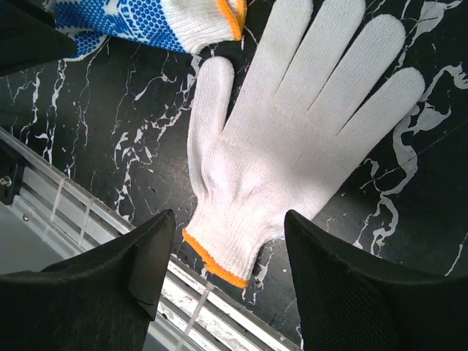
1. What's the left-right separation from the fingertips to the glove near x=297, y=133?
Right 49 millimeters.
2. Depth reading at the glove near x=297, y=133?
~213 millimeters.
